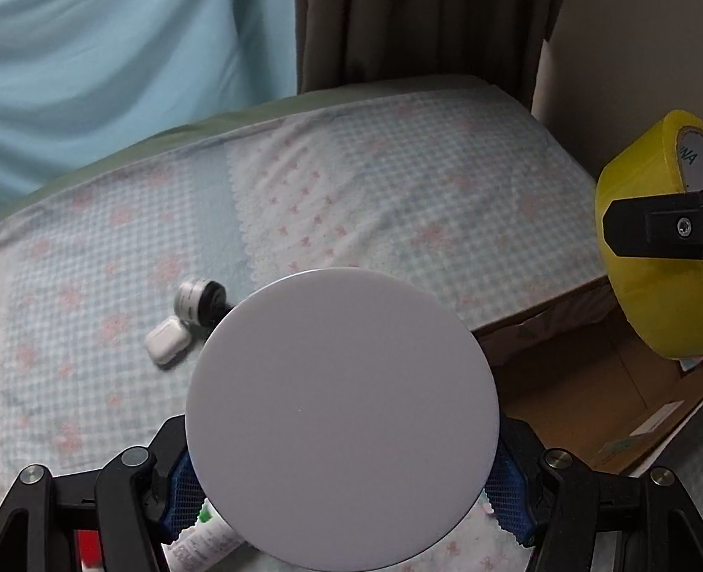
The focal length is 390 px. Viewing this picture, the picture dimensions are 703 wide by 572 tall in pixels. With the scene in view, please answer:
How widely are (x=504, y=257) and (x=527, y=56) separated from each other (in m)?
0.58

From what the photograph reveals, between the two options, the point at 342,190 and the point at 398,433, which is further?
the point at 342,190

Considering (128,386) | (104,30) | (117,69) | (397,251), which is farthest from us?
(117,69)

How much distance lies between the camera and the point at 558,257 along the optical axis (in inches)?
18.40

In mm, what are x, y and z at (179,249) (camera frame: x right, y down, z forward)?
(-237, -50, 495)

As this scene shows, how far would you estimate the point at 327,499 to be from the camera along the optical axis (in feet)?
0.23

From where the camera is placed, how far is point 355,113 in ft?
2.09

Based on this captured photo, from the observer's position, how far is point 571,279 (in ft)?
1.47

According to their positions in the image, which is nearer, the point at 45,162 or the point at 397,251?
the point at 397,251

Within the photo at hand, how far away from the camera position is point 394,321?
3.19 inches

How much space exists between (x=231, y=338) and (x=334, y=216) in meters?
0.45

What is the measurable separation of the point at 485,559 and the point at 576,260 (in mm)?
389

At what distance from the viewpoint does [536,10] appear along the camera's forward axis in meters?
0.61

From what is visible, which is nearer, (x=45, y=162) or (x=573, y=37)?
(x=573, y=37)

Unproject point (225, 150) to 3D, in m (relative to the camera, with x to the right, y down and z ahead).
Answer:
(-0.212, -0.228, 0.598)

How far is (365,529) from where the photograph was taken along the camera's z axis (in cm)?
6.6

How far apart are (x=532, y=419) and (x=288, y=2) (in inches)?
36.52

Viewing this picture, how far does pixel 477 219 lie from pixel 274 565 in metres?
0.48

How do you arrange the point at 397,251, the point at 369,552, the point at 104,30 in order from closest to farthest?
the point at 369,552 < the point at 397,251 < the point at 104,30

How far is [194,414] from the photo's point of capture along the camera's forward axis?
0.07 m

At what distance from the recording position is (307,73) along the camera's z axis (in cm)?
72.6

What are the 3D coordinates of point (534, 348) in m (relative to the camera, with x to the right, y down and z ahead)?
(0.206, 0.071, 0.397)

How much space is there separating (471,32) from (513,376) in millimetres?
779
